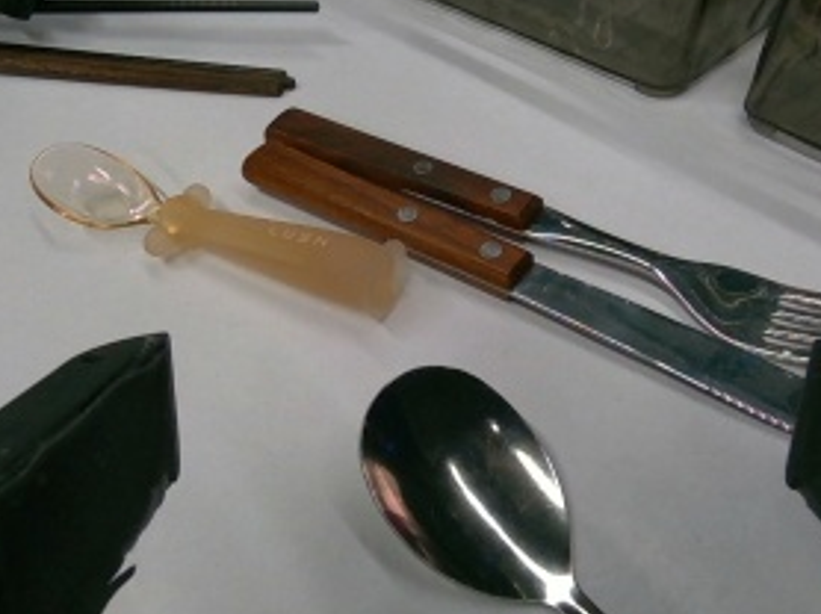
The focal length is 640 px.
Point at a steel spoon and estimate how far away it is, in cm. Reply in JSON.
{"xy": [462, 485], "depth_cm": 12.4}
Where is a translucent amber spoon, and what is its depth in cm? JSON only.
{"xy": [234, 225], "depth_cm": 18.3}
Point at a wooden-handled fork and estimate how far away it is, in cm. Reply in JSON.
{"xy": [618, 255], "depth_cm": 17.0}
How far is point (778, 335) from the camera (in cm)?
15.0
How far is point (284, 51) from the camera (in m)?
0.264
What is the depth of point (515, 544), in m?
0.121
